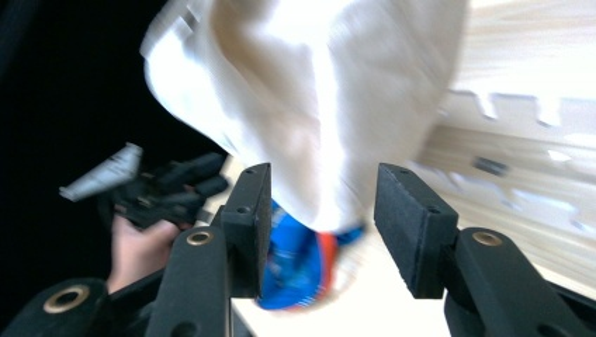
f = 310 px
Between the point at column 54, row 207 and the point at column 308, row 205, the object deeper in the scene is the point at column 54, row 207.
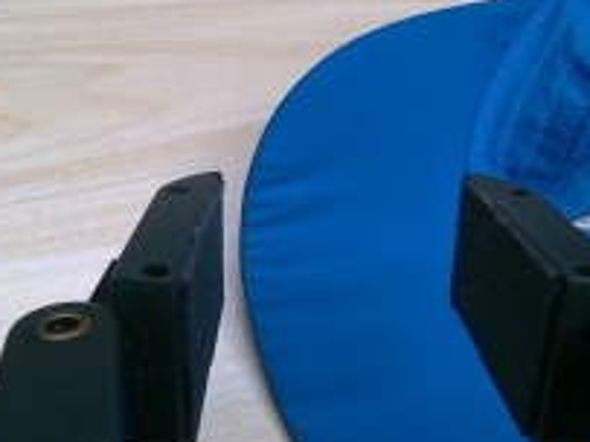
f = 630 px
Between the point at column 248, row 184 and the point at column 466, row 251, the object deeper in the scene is the point at column 248, row 184.
